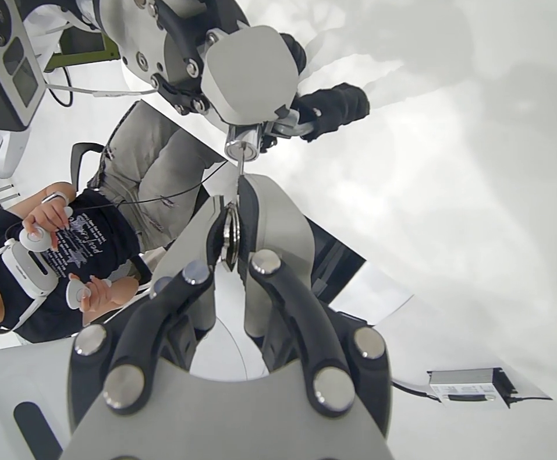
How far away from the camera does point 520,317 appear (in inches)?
13.74

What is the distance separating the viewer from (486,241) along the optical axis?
329mm

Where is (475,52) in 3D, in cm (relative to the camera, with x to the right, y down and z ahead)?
(18.0, -15.9, 24.5)

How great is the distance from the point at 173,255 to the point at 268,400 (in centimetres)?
5.4

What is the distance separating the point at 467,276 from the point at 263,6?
1.360ft

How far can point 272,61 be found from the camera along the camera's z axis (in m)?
0.133

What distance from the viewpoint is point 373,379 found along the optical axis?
0.228 feet

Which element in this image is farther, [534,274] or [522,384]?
[522,384]

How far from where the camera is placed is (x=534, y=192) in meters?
0.280

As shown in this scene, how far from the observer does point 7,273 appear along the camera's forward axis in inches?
23.37

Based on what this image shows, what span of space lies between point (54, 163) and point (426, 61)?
3625 millimetres

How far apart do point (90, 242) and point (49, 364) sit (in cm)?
56.8

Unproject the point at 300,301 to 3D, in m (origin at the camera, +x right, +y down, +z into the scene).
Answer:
(0.005, 0.019, 0.079)

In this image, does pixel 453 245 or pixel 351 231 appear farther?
pixel 351 231

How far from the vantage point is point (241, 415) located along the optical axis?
0.058m

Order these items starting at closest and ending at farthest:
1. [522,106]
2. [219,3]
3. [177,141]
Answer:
[219,3] < [522,106] < [177,141]

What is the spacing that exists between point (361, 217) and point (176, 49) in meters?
0.322

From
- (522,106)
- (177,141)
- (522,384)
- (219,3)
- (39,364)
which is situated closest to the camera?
(219,3)

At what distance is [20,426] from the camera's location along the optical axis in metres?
0.218

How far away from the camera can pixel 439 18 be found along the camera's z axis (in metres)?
0.244

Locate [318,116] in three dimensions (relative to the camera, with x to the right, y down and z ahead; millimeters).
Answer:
(23, -67, 162)

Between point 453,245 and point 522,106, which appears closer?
point 522,106

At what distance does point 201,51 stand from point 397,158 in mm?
274
